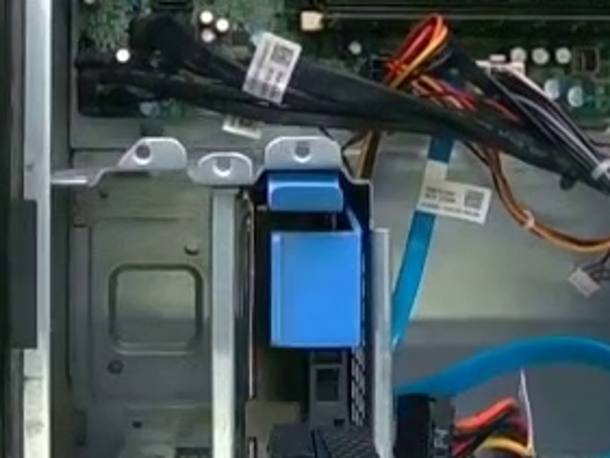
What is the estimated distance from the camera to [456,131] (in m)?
0.280

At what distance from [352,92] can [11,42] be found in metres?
0.117

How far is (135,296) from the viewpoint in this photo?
1.149 feet

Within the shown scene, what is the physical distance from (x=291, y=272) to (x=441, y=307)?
0.580ft

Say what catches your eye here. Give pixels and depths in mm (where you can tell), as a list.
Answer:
- blue flat cable [556,350]
- red-yellow-black wire plug [483,437]
- cage [146,298]: 351 mm
- disk [309,278]: 200 mm

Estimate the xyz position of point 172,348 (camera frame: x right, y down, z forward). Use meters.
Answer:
(-0.054, 0.047, 0.353)

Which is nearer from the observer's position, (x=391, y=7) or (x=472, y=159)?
(x=472, y=159)

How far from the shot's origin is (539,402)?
1.217ft

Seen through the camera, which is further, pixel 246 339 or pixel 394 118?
pixel 394 118

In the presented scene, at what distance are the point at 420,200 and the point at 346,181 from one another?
10.6 cm

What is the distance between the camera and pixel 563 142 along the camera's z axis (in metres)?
0.285

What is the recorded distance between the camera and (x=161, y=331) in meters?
0.352

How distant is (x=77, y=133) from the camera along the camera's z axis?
1.104 ft

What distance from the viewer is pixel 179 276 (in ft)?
1.152

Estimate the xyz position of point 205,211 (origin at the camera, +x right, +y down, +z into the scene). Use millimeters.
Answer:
(-41, -8, 349)

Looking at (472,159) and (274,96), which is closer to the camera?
(274,96)

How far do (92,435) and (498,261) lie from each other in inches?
7.06

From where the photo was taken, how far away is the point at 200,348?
0.354 meters
